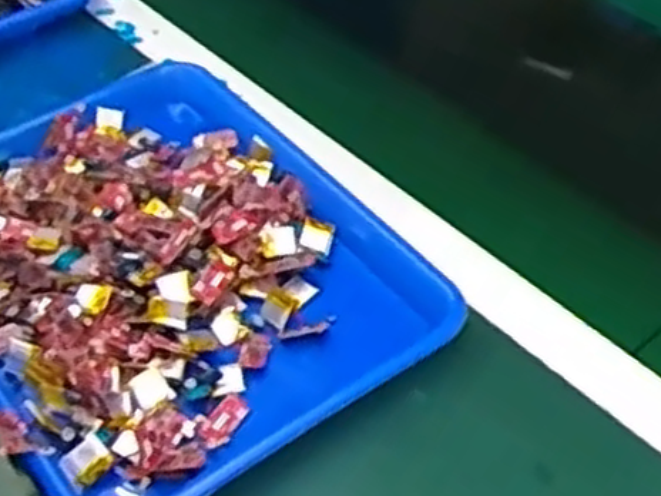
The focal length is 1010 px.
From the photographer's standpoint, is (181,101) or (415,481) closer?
(415,481)

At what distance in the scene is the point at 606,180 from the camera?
1454mm

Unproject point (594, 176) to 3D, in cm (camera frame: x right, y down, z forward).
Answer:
(38.8, -10.6, 145.8)

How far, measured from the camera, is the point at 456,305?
57.3 centimetres

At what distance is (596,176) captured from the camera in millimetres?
1456

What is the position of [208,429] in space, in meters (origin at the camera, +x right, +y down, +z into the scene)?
(-0.065, 0.098, 0.543)

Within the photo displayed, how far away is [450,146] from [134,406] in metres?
0.687

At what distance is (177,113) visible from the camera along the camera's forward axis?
2.415 ft

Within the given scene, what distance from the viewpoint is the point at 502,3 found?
4.434ft

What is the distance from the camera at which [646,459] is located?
57.2 cm

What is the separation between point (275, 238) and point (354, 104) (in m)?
0.489

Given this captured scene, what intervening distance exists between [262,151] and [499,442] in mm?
248

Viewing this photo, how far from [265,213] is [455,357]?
15.0 cm

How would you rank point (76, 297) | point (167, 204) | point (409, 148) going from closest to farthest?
point (76, 297) → point (167, 204) → point (409, 148)

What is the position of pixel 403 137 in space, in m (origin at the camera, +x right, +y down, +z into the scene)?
(0.081, -0.122, 1.112)

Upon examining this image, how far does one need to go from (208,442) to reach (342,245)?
15.8 cm

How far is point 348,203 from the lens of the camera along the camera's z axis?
65.0 centimetres

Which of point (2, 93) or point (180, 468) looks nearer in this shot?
point (180, 468)

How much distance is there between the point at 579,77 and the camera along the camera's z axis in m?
1.391

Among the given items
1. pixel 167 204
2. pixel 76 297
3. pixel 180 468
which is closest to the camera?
pixel 180 468

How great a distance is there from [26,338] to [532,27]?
97.5cm

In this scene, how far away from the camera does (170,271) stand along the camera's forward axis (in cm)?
59.7

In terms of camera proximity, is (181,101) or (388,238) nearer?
(388,238)
